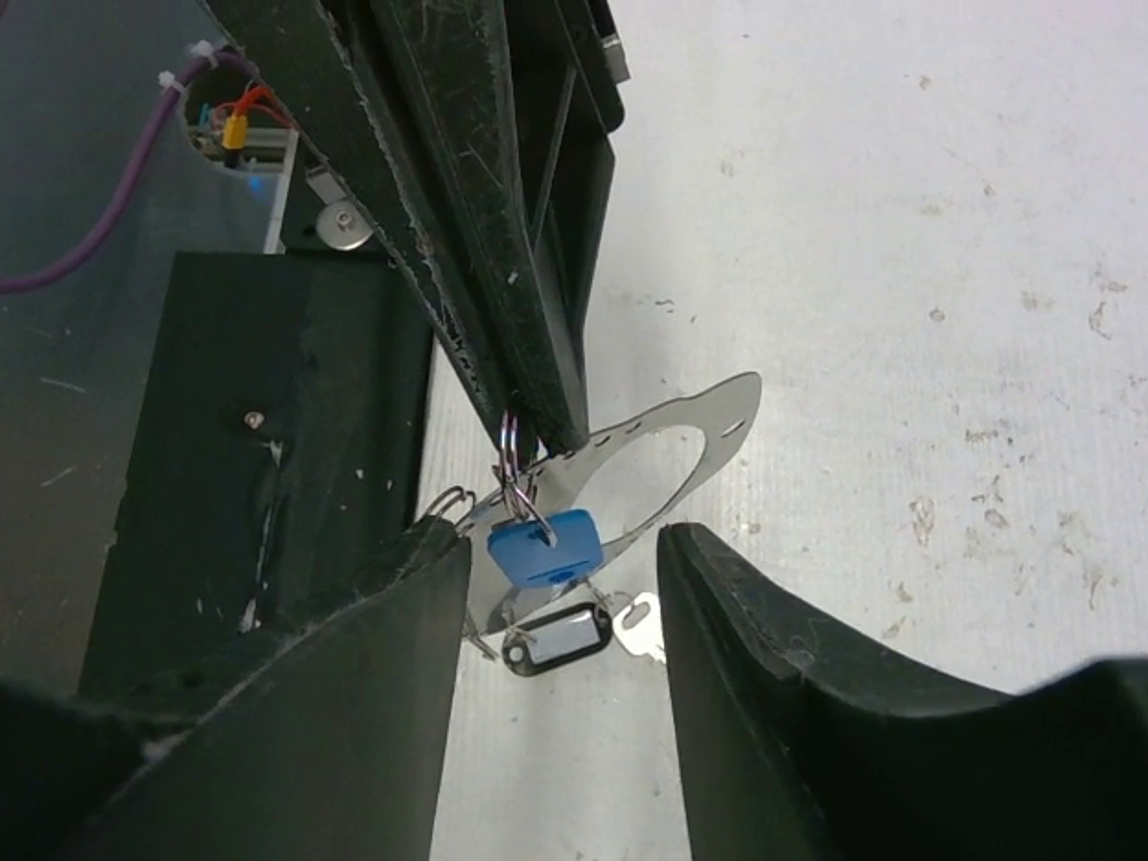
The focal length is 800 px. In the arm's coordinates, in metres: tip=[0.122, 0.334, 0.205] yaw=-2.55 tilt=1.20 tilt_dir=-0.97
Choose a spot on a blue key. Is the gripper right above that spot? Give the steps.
Blue key: at (539, 565)
Where the gripper would land: (561, 543)
Error right in the image ≈ -0.004 m
Error up in the image ≈ -0.004 m
Image right, in the arm's axes = (cos(yaw), sin(yaw)) = (cos(-2.55), sin(-2.55)) = (-0.830, -0.558)
Image up, in the arm's axes = (-sin(yaw), cos(yaw)) = (0.558, -0.830)
Move = error right × image right + error up × image up = -0.004 × (-0.830, -0.558) + (-0.004) × (0.558, -0.830) = (0.001, 0.006) m
Goal = tip + move = (0.122, 0.334) + (0.001, 0.006) = (0.123, 0.340) m
Distance to move = √(0.001² + 0.006²) = 0.006 m
Lined up (within 0.02 m)? 0.006 < 0.02, so yes
